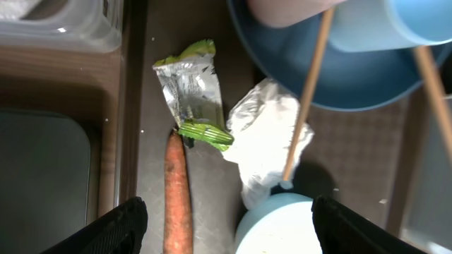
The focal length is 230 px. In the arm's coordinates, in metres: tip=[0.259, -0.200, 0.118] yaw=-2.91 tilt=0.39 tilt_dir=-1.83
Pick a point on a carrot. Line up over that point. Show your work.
Carrot: at (178, 240)
Spot straight below the gripper: (201, 148)
Error right in the image ≈ -0.022 m
Error up in the image ≈ -0.075 m
Image right, in the arm's axes = (cos(yaw), sin(yaw)) = (cos(-2.91), sin(-2.91)) = (-0.973, -0.230)
Image up, in the arm's axes = (-sin(yaw), cos(yaw)) = (0.230, -0.973)
Move = error right * image right + error up * image up = -0.022 * (-0.973, -0.230) + (-0.075) * (0.230, -0.973) = (0.004, 0.078) m
Goal = tip + move = (0.259, -0.200) + (0.004, 0.078) = (0.263, -0.122) m
Distance to move = sqrt(0.004^2 + 0.078^2) = 0.078 m
Lined up before the move (within 0.02 m)? 0.078 >= 0.02, so no
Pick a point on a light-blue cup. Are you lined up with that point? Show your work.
Light-blue cup: at (377, 25)
Spot straight below the gripper: (201, 148)
Error right in the image ≈ 0.109 m
Error up in the image ≈ 0.097 m
Image right, in the arm's axes = (cos(yaw), sin(yaw)) = (cos(-2.91), sin(-2.91)) = (-0.973, -0.230)
Image up, in the arm's axes = (-sin(yaw), cos(yaw)) = (0.230, -0.973)
Move = error right * image right + error up * image up = 0.109 * (-0.973, -0.230) + 0.097 * (0.230, -0.973) = (-0.084, -0.119) m
Goal = tip + move = (0.259, -0.200) + (-0.084, -0.119) = (0.175, -0.319) m
Distance to move = sqrt((-0.084)^2 + (-0.119)^2) = 0.146 m
Lined up (within 0.02 m)? 0.146 >= 0.02, so no
